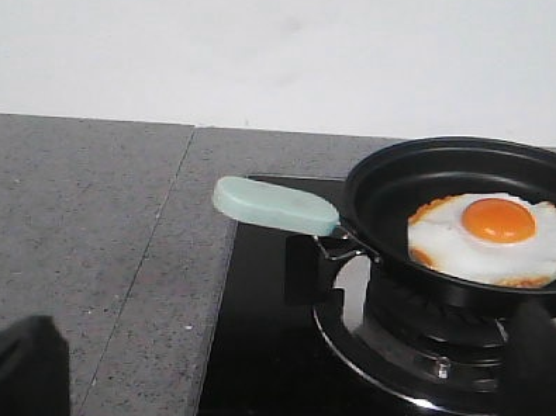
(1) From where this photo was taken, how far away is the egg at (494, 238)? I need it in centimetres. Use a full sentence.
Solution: From the lens, the egg at (494, 238) is about 38.0cm away.
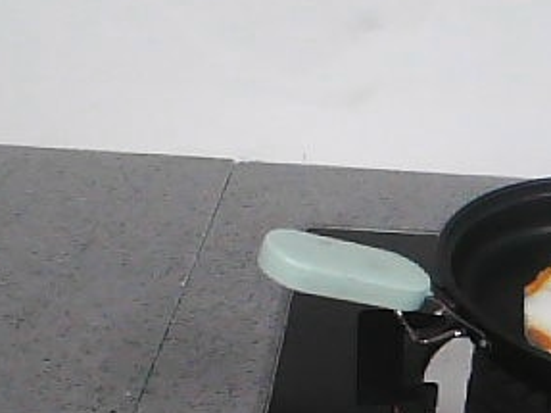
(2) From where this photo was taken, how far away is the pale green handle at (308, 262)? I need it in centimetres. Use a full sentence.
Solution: From the lens, the pale green handle at (308, 262) is about 32.1cm away.
